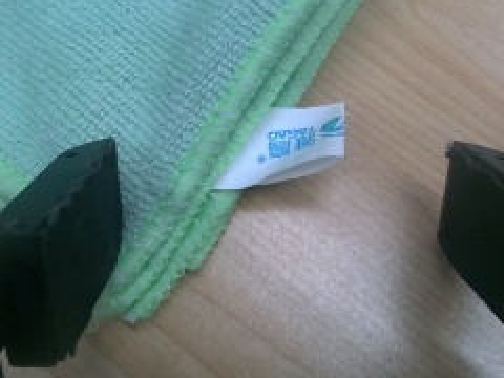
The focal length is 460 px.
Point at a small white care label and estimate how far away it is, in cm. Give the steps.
Pixel: (295, 148)
Endpoints: (272, 110), (285, 178)
Size in the image = sqrt((285 - 272)**2 + (178 - 110)**2) = 69 px
Physical size ~ 1.6 cm
Depth = focal length * physical size / size in the image = 460 * 1.6 / 69 = 10.7 cm
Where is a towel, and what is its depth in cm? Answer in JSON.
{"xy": [133, 15], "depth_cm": 10.0}
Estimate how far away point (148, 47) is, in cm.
9.8
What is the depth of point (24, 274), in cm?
6.0
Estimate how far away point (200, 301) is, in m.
0.10
